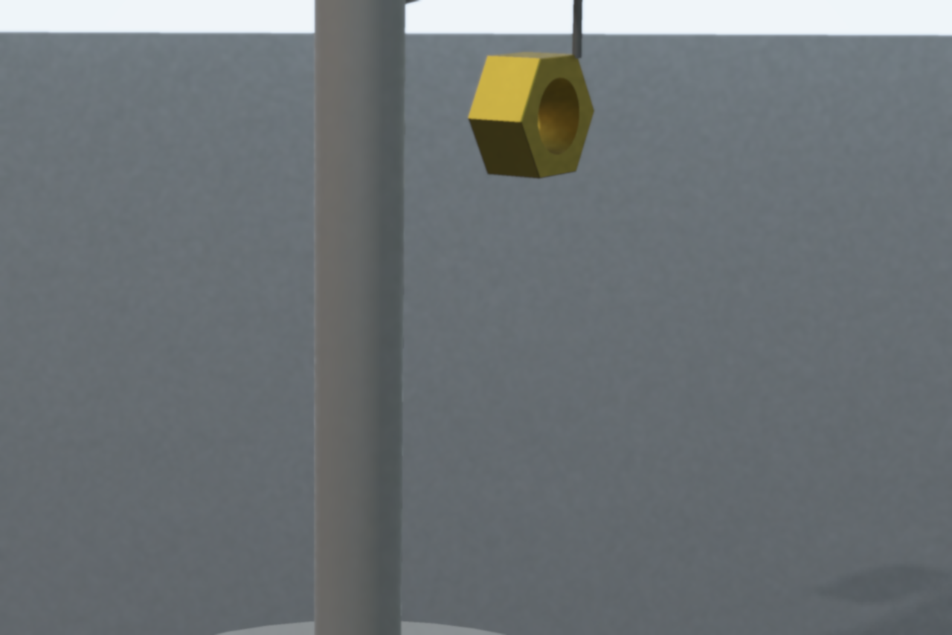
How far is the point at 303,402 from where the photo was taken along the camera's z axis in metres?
0.971

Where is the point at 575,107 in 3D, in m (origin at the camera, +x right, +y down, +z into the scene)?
(0.027, -0.057, 0.604)

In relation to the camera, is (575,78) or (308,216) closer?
(575,78)

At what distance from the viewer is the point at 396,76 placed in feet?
1.700

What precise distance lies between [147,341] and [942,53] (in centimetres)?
328.4

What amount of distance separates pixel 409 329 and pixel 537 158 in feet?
1.877

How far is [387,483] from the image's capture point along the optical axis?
1.748ft

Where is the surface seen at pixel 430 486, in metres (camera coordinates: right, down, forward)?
(-0.017, 0.063, 0.825)

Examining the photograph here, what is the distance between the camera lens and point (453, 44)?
4292 mm

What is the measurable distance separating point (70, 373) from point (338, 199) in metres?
0.535

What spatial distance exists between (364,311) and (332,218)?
0.076ft

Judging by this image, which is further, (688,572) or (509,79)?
(688,572)

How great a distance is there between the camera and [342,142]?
20.34 inches

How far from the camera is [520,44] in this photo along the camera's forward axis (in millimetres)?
4327

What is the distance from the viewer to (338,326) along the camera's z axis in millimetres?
524

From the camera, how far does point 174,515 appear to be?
779mm

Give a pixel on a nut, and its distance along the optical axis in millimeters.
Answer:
(531, 114), 584 millimeters
